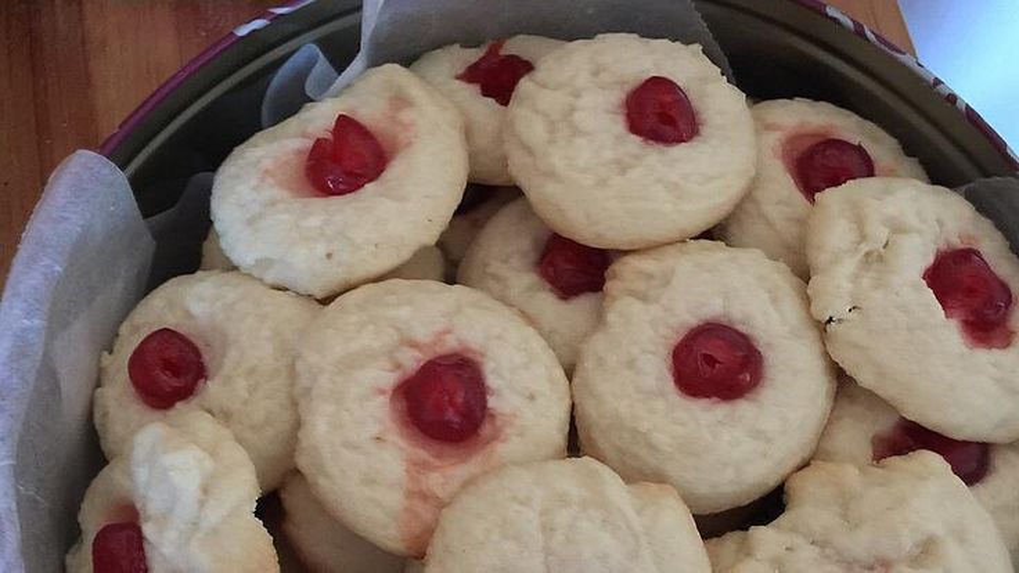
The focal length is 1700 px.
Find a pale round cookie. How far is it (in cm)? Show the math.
Pixel: (421, 404)
Opposite edges: (305, 474), (537, 335)
Apparent span = sqrt((537 - 305)^2 + (474 - 335)^2) = 270 px
True span: about 5.0 cm
Depth = focal length * true span / apparent span = 1700 * 5.0 / 270 = 31.5 cm
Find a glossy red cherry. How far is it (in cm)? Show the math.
Pixel: (936, 443)
Opposite edges: (874, 436), (989, 464)
Apparent span = sqrt((989 - 874)^2 + (464 - 436)^2) = 118 px
True span: about 2.2 cm
Depth = focal length * true span / apparent span = 1700 * 2.2 / 118 = 31.7 cm
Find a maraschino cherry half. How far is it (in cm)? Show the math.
Pixel: (972, 296)
Opposite edges: (940, 251), (1007, 346)
Apparent span = sqrt((1007 - 940)^2 + (346 - 251)^2) = 116 px
True span: about 2.2 cm
Depth = focal length * true span / apparent span = 1700 * 2.2 / 116 = 32.2 cm
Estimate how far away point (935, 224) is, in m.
0.328
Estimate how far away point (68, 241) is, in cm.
31.4
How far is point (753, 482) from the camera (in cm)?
31.6
